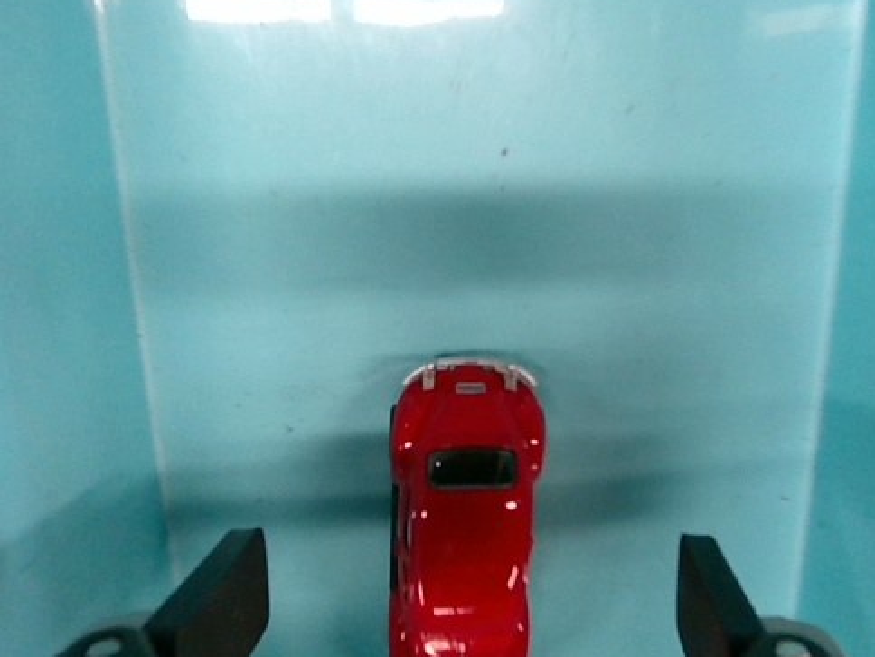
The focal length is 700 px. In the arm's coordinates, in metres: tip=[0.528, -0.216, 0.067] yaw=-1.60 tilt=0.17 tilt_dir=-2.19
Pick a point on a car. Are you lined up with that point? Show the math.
Car: at (467, 438)
Where the gripper would land: (470, 499)
Gap right in the picture ~ 0.000 m
Gap up in the picture ~ 0.016 m
Picture right, in the arm's axes = (cos(yaw), sin(yaw)) = (cos(-1.60), sin(-1.60)) = (-0.029, -1.000)
Picture up, in the arm's axes = (-sin(yaw), cos(yaw)) = (1.000, -0.029)
Move = gap right * picture right + gap up * picture up = 0.000 * (-0.029, -1.000) + 0.016 * (1.000, -0.029) = (0.016, 0.000) m
New position = tip + move = (0.528, -0.216) + (0.016, 0.000) = (0.544, -0.216) m
Length of the move = sqrt(0.016**2 + 0.000**2) = 0.016 m
Lined up (within 0.02 m)? 0.016 < 0.02, so yes
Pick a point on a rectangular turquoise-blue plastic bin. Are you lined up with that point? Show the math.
Rectangular turquoise-blue plastic bin: at (724, 142)
Where the gripper would land: (470, 499)
Gap right in the picture ~ 0.082 m
Gap up in the picture ~ 0.093 m
Picture right, in the arm's axes = (cos(yaw), sin(yaw)) = (cos(-1.60), sin(-1.60)) = (-0.029, -1.000)
Picture up, in the arm's axes = (-sin(yaw), cos(yaw)) = (1.000, -0.029)
Move = gap right * picture right + gap up * picture up = 0.082 * (-0.029, -1.000) + 0.093 * (1.000, -0.029) = (0.091, -0.085) m
New position = tip + move = (0.528, -0.216) + (0.091, -0.085) = (0.619, -0.301) m
Length of the move = sqrt(0.091**2 + (-0.085)**2) = 0.125 m
Lined up (within 0.02 m)? 0.125 >= 0.02, so no
